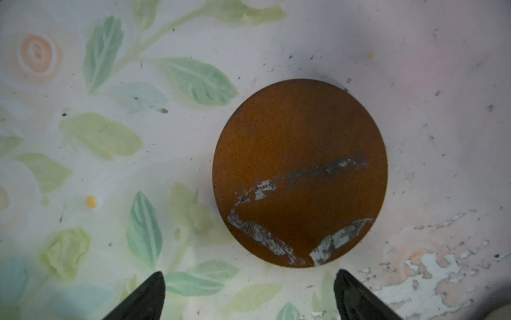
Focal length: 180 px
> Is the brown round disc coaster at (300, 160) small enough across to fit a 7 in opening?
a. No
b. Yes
b
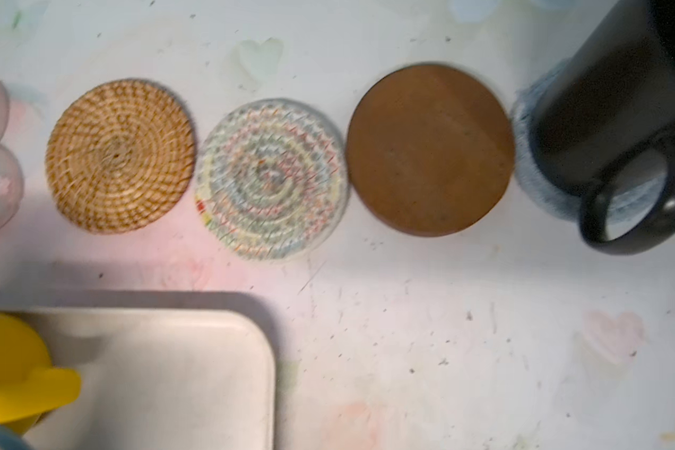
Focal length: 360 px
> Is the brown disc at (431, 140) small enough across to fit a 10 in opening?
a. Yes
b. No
a
